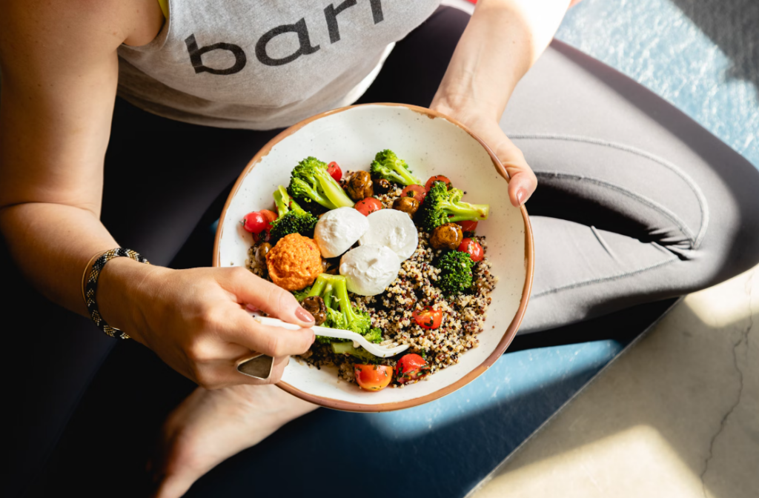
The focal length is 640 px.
closest to cam between pixel x=197, y=158 and the green vegetable at x=340, y=307?
the green vegetable at x=340, y=307
closest to cam between the beaded bracelet at x=93, y=287 and the food bowl at x=425, y=161?
the beaded bracelet
Which one is more distant from the lens: the broccoli floret at x=448, y=208 or pixel x=650, y=236?
pixel x=650, y=236
distance from camera to the white plastic fork?
18.5 inches
Estimate how far the white plastic fork at x=339, y=336 lies from pixel x=197, y=158 in the physical scene.
11.8 inches
Report the point-to-point distance between the beaded bracelet at x=93, y=287 and the mozzarella ball at x=370, y=269.
8.2 inches
